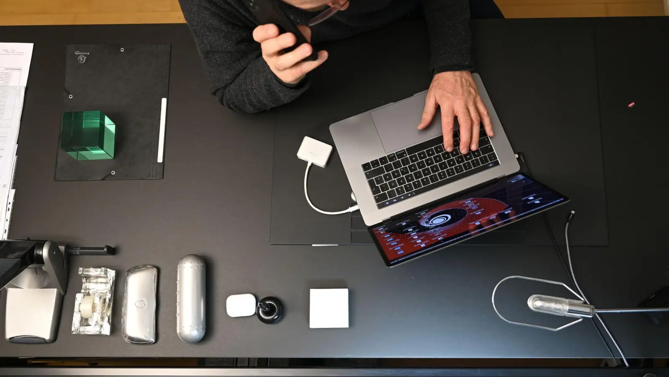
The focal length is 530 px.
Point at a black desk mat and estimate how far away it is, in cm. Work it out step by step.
Position in the image: (514, 95)
Edge pixels: (276, 149), (597, 109)
Apparent span = sqrt((597 - 276)^2 + (149 - 109)^2) = 323 px
Physical span: about 75.2 cm
Depth = focal length * physical span / apparent span = 530 * 75.2 / 323 = 123.4 cm
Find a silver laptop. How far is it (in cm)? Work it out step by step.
Position in the image: (414, 158)
Edge pixels: (342, 162), (513, 153)
Apparent span = sqrt((513 - 342)^2 + (162 - 153)^2) = 171 px
Physical span: about 37.8 cm
Depth = focal length * physical span / apparent span = 530 * 37.8 / 171 = 117.2 cm
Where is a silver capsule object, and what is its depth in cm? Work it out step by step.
Position in the image: (190, 298)
Edge pixels: (190, 342), (191, 254)
Apparent span = sqrt((191 - 190)^2 + (342 - 254)^2) = 88 px
Physical span: about 18.7 cm
Depth = focal length * physical span / apparent span = 530 * 18.7 / 88 = 112.6 cm
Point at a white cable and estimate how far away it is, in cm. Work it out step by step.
Position in the image: (582, 293)
Edge pixels: (565, 225), (626, 366)
Apparent span = sqrt((626 - 565)^2 + (366 - 225)^2) = 154 px
Physical span: about 33.3 cm
Depth = focal length * physical span / apparent span = 530 * 33.3 / 154 = 114.6 cm
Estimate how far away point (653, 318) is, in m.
1.100
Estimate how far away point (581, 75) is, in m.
1.235
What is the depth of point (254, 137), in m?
1.236
